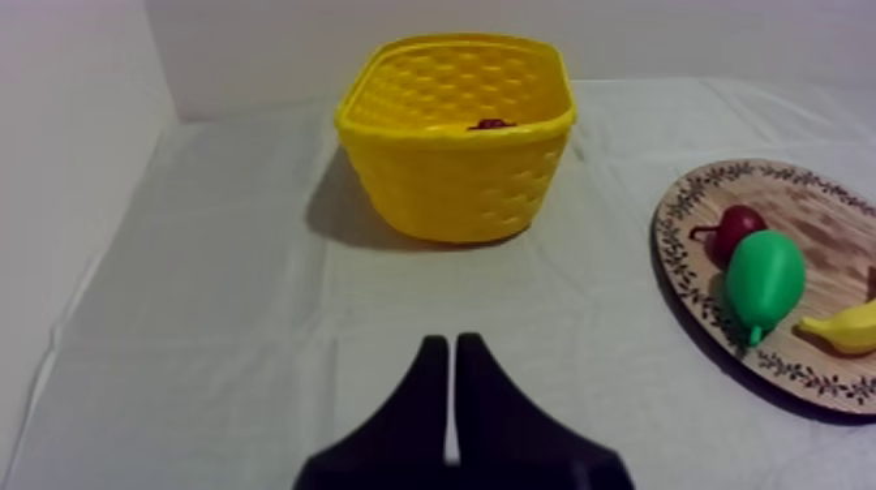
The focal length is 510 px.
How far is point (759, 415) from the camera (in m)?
0.278
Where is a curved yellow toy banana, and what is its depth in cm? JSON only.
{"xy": [846, 329], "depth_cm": 28.5}
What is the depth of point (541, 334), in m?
0.354
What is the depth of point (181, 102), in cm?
65.2
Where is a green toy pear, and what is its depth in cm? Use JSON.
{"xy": [764, 283], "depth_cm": 29.9}
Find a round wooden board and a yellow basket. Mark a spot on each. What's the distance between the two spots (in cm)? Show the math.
Round wooden board: pixel (807, 207), depth ≈ 42.8 cm
Yellow basket: pixel (454, 179), depth ≈ 37.1 cm
Gap in the image plane ≈ 38.0 cm
Depth gap = 42.8 − 37.1 = 5.7 cm
Distance = √(gap in the image plane² + depth gap²) = √(38.0² + 5.7²) = 38.4 cm
